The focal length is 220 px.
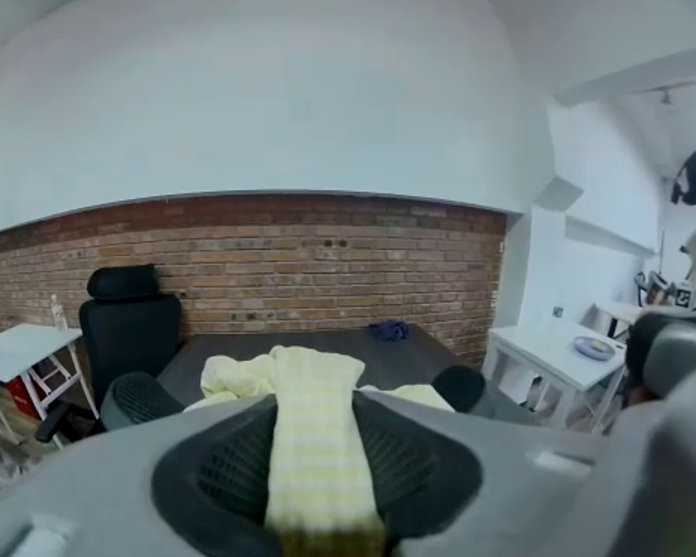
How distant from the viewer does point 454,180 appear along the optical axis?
1.05 metres

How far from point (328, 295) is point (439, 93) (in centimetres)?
118.7

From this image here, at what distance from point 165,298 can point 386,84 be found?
4.787 ft

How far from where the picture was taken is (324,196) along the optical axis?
3.379 feet

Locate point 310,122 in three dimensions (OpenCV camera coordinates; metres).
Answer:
(-0.140, -0.663, 0.839)

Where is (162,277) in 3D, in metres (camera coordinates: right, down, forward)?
(-0.909, -0.011, 0.893)

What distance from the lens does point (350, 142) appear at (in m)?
0.90

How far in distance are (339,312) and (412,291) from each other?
424mm

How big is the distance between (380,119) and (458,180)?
48.5 centimetres

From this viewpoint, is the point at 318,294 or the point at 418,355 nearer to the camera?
the point at 418,355

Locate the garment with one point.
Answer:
[316, 424]

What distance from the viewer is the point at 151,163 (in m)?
0.69

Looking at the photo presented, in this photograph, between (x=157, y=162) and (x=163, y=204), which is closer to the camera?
(x=157, y=162)

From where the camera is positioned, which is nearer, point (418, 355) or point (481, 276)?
point (418, 355)

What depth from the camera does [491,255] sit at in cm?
135.9

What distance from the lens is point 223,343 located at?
93.1 centimetres

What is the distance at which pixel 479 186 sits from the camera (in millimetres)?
1100

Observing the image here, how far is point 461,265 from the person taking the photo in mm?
1304
